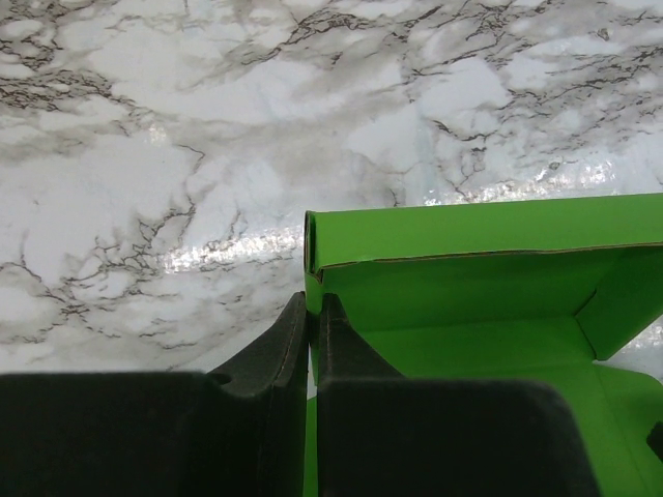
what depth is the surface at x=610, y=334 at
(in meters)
It's about 0.167m away.
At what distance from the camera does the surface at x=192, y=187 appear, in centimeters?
Looks like 20.6cm.
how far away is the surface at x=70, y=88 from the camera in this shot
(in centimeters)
It's roughly 21.2cm from the lens.
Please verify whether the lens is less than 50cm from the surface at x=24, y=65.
yes
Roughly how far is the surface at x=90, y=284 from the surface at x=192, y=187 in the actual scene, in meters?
Somewhere around 0.072m.
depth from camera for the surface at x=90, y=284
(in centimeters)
It's 20.7cm away.
